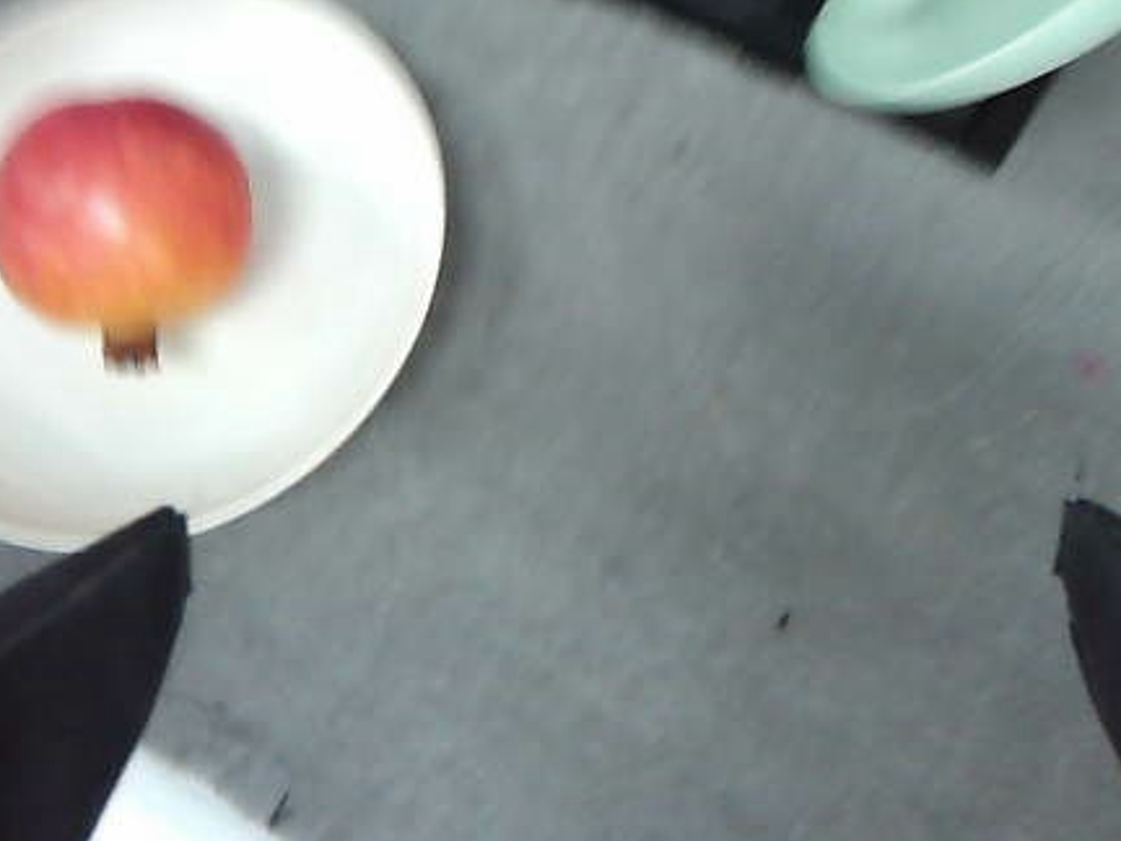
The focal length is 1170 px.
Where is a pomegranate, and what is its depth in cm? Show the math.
Location: (120, 198)
Edges: (46, 315), (193, 117)
Size in the image = sqrt((193 - 46)^2 + (315 - 117)^2) = 247 px
Actual size ≈ 7.4 cm
Depth = focal length * actual size / size in the image = 1170 * 7.4 / 247 = 35.1 cm
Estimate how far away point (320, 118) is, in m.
0.423
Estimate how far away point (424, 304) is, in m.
0.386
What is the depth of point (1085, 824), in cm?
34.7
